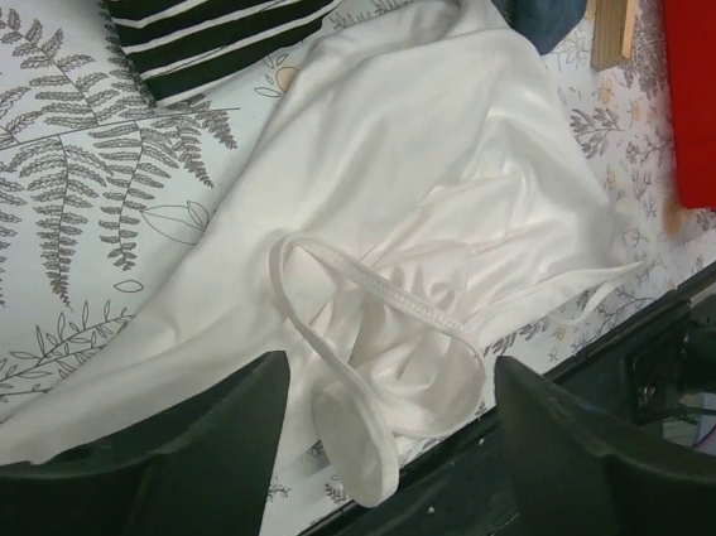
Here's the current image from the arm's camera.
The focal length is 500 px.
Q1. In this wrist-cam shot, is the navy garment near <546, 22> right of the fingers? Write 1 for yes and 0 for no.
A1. 1

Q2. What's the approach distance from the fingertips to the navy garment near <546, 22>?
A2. approx. 226 mm

